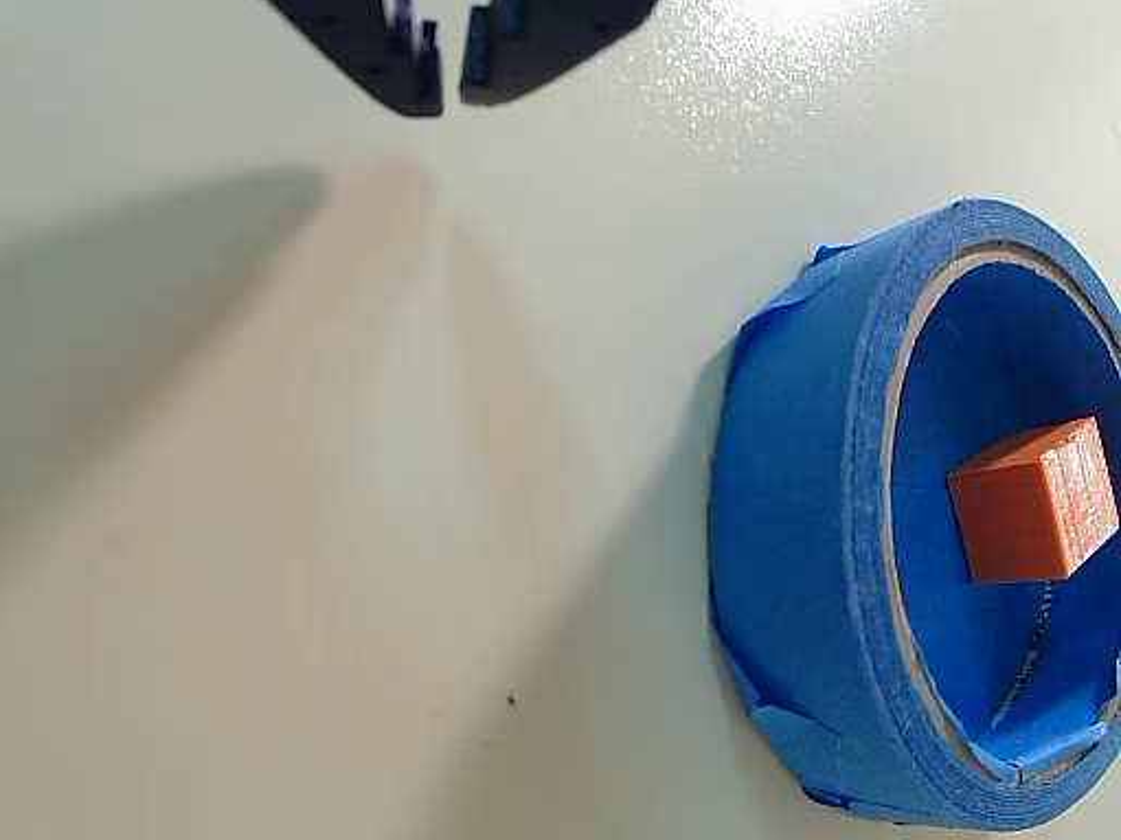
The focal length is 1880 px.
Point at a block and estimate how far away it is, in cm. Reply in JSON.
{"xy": [1034, 498], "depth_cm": 17.4}
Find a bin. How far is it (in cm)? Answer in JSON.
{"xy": [814, 512], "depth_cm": 15.5}
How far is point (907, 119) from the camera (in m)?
0.184
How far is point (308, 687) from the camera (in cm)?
13.5
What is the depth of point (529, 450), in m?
0.151
